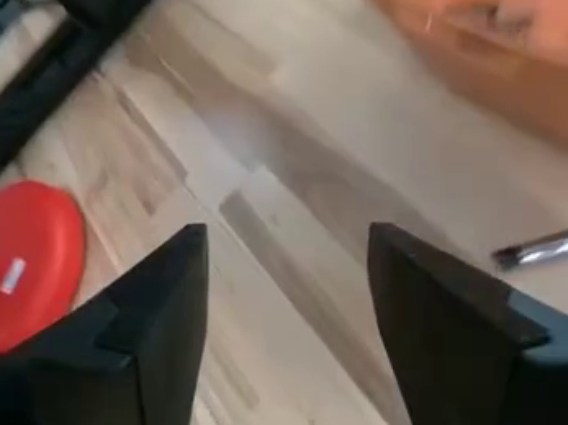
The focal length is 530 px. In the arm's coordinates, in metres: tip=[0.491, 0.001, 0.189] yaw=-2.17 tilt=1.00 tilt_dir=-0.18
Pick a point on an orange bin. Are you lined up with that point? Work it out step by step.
Orange bin: at (563, 8)
Spot straight below the gripper: (486, 361)
Gap right in the image ≈ 0.079 m
Gap up in the image ≈ 0.176 m
Image right, in the arm's axes = (cos(yaw), sin(yaw)) = (cos(-2.17), sin(-2.17)) = (-0.564, -0.826)
Image up, in the arm's axes = (-sin(yaw), cos(yaw)) = (0.826, -0.564)
Move = gap right × image right + gap up × image up = 0.079 × (-0.564, -0.826) + 0.176 × (0.826, -0.564) = (0.101, -0.165) m
New position = tip + move = (0.491, 0.001) + (0.101, -0.165) = (0.592, -0.164) m
Distance to move = √(0.101² + (-0.165)²) = 0.193 m
Lined up (within 0.02 m)? 0.193 ≥ 0.02, so no
